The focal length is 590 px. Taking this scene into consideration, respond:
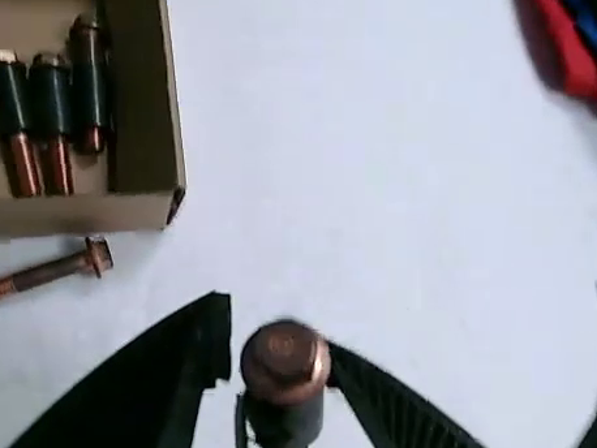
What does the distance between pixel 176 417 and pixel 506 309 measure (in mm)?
302

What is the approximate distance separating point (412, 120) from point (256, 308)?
0.163 meters

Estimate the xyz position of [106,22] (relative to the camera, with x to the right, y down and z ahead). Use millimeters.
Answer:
(-107, -112, 324)

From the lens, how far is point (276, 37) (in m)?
0.368

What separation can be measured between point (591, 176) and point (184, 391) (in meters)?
0.385

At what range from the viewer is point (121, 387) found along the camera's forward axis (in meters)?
0.100

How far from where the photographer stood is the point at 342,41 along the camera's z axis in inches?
15.09

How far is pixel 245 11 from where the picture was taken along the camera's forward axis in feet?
1.201

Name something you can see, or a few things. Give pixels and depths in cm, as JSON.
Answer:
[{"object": "cardboard box", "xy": [1, 218], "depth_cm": 25.3}]

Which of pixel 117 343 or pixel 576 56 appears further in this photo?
pixel 576 56

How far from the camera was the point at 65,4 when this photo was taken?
32.4 centimetres

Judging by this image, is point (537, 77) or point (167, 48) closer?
point (167, 48)

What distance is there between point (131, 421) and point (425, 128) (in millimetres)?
325

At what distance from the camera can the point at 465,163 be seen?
38.5 centimetres

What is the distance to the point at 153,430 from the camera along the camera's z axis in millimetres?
90

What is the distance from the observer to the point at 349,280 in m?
0.333

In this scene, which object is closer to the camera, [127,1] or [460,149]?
[127,1]

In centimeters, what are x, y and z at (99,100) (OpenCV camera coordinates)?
(-10.2, -6.3, 29.8)
